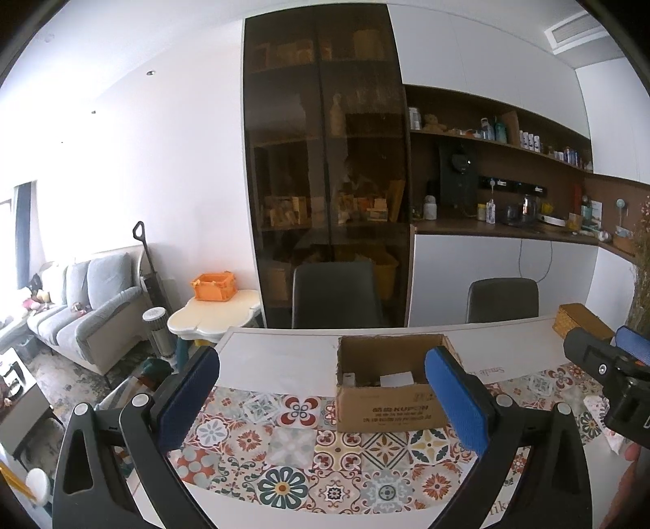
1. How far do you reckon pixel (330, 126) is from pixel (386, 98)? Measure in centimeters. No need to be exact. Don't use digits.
Thirty-four centimetres.
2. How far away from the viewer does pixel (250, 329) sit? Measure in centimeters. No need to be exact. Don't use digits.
Eighty-three centimetres.
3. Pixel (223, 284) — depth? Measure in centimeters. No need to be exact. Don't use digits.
One hundred fifty-seven centimetres.
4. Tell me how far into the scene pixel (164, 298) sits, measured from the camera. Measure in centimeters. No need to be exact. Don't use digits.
One hundred seventy centimetres.
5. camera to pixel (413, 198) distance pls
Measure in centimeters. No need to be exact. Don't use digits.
One hundred thirty-five centimetres.
